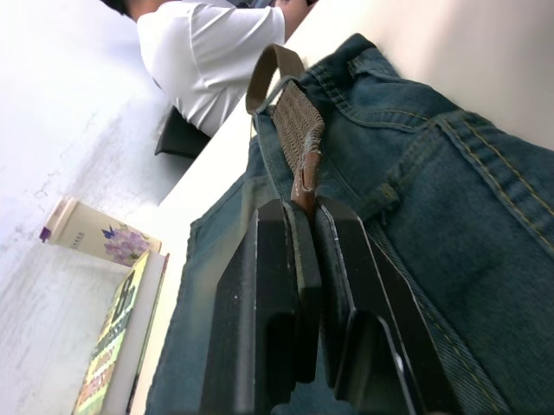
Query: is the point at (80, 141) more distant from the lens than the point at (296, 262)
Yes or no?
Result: yes
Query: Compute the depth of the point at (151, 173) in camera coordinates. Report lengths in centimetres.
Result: 85.1
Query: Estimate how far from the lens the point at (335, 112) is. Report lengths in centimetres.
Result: 27.3
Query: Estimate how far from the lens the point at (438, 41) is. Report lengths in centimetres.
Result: 22.8
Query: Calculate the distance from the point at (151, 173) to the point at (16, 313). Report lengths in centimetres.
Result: 42.2
